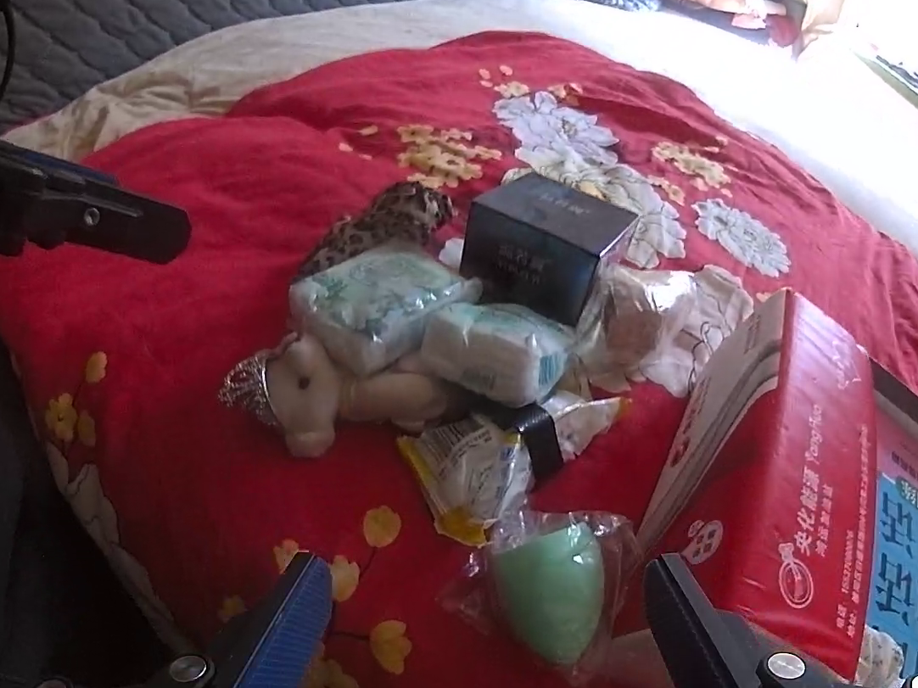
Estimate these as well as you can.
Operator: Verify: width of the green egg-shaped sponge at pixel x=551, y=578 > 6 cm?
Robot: Nope.
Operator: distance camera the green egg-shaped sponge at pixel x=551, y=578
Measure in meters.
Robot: 0.175 m.
